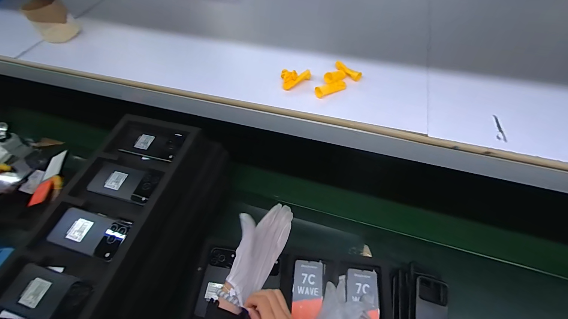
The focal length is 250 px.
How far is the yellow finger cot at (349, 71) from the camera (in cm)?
47.7
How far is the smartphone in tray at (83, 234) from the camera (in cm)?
48.0
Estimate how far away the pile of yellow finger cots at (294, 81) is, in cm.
46.7
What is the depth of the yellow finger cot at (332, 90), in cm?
45.0
